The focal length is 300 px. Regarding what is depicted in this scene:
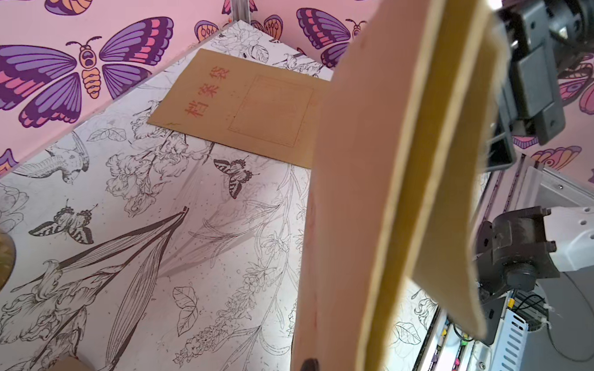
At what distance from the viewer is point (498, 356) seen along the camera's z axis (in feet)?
1.325

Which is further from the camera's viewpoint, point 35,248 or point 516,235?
point 35,248

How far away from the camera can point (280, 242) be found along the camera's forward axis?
496 mm

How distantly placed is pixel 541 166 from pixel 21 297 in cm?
93.2

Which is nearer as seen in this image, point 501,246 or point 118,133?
point 501,246

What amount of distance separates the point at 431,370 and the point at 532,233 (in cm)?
22.6

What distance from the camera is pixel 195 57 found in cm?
72.4

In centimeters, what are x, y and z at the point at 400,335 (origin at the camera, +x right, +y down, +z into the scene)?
(15.8, 21.4, 42.5)

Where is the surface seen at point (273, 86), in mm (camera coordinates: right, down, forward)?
(-48, -204, 689)

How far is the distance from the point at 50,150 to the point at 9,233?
15.0 centimetres

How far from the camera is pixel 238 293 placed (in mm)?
450

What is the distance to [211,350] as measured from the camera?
0.408 metres

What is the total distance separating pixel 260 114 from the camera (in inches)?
25.25

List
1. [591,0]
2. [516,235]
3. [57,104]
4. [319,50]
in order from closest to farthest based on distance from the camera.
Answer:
1. [591,0]
2. [516,235]
3. [57,104]
4. [319,50]

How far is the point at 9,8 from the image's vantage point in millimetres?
488

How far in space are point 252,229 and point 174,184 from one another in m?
0.160

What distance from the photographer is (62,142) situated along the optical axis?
1.907 ft

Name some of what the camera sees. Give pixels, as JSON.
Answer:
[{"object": "file bag", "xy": [371, 180]}]
